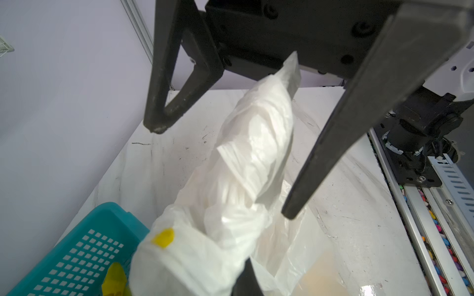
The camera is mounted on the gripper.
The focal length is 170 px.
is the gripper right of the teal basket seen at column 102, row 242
yes

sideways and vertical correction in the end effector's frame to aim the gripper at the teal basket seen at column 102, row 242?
0.236 m to the left; 0.197 m down

